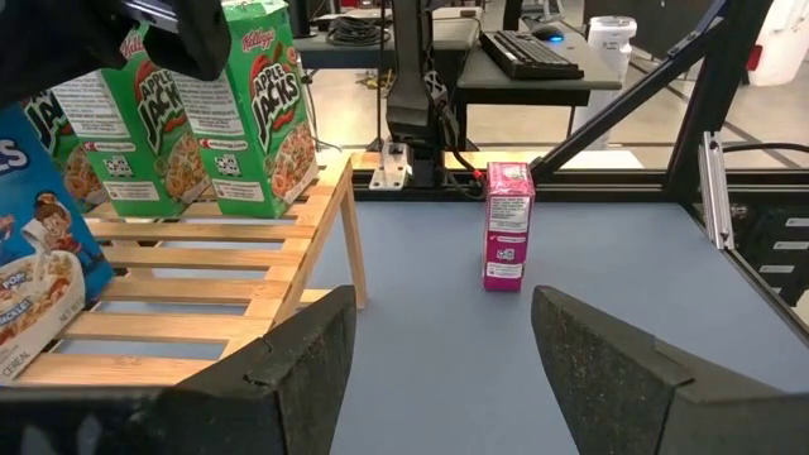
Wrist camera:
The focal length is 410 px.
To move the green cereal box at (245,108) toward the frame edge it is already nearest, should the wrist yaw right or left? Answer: right
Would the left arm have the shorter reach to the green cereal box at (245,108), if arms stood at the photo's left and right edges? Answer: yes
